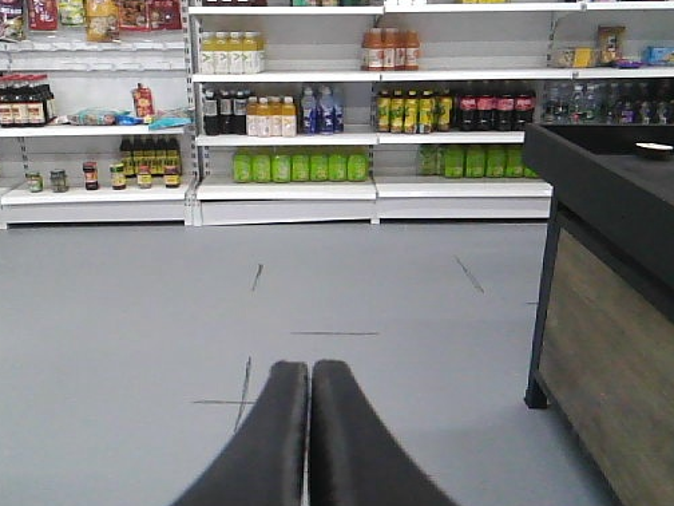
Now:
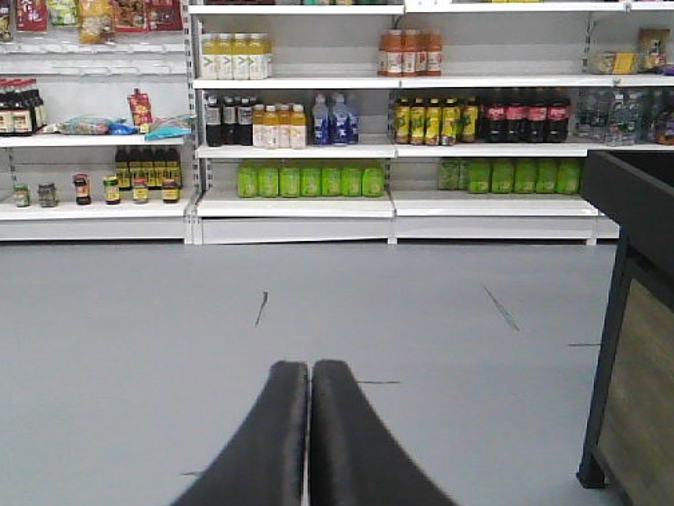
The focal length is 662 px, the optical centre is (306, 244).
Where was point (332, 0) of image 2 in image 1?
[318, 2]
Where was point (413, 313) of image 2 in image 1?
[392, 280]
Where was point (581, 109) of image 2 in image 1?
[545, 100]
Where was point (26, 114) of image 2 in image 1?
[39, 106]
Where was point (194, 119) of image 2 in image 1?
[193, 111]
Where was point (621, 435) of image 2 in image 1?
[554, 357]
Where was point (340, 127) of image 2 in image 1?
[326, 117]
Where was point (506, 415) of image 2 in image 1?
[468, 356]
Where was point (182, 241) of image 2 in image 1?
[183, 223]
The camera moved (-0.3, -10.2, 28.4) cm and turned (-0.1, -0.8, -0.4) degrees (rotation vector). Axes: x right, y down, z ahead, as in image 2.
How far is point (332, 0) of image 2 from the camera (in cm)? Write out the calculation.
In image 1: (318, 2)
Lens distortion: small
With the camera's turn undone = (318, 2) rotated by (0.1, 0.8, 0.4) degrees = (329, 1)
Shift in x = 329 - 332 = -3 px, too small to triangulate
Depth ≈ 275.0 cm
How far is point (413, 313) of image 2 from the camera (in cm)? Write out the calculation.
In image 1: (392, 280)
Lens distortion: small
With the camera's turn undone = (392, 280) rotated by (0.1, 0.8, 0.4) degrees = (401, 280)
Shift in y = 280 - 313 = -33 px
Pixels from centre = 280 - 244 = 36 px
Depth = (focal length × move down - pixels from centre × move ahead) / shift = (662 × (-10.2) - 36 × 28.4) / (-33) = (-6752.4 - 1022.4) / (-33) = -7774.8 / (-33) = 235.6 cm
